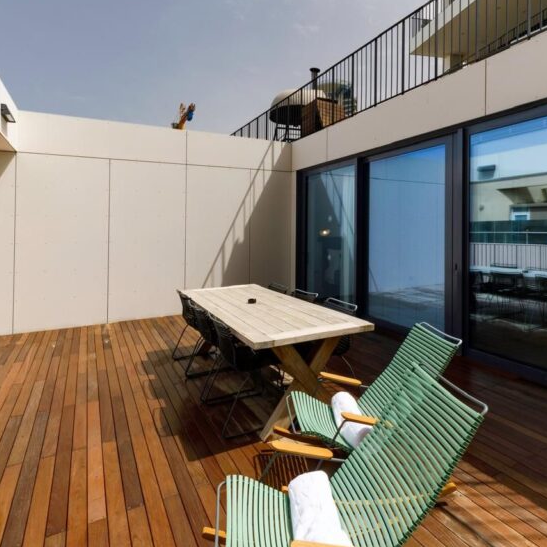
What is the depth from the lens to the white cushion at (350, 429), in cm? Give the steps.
Edge pixels: (332, 396), (366, 434)
True span across the view ≈ 33.4 cm
Span in pixels = sqrt((366 - 332)^2 + (434 - 396)^2) = 51 px
Focal length ≈ 390 px
Distance from the camera = focal length * true span / span in pixels = 390 * 33.4 / 51 = 255.4 cm
